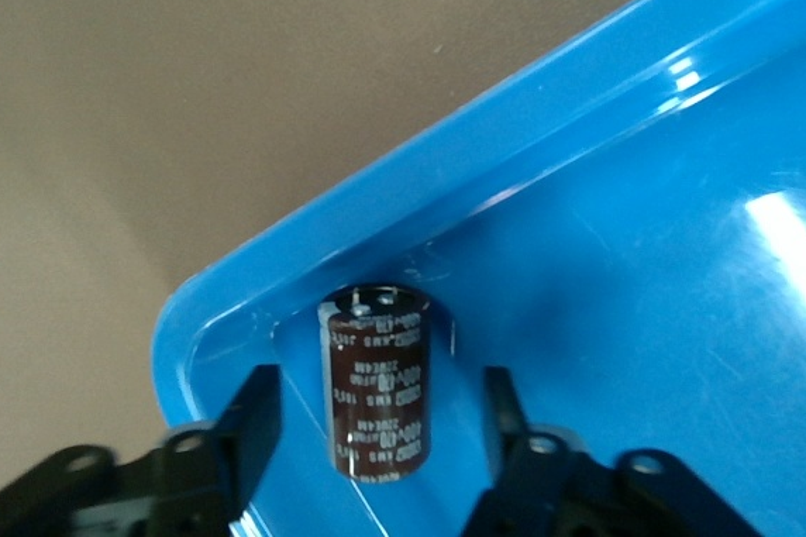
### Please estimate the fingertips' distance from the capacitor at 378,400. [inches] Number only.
1.1

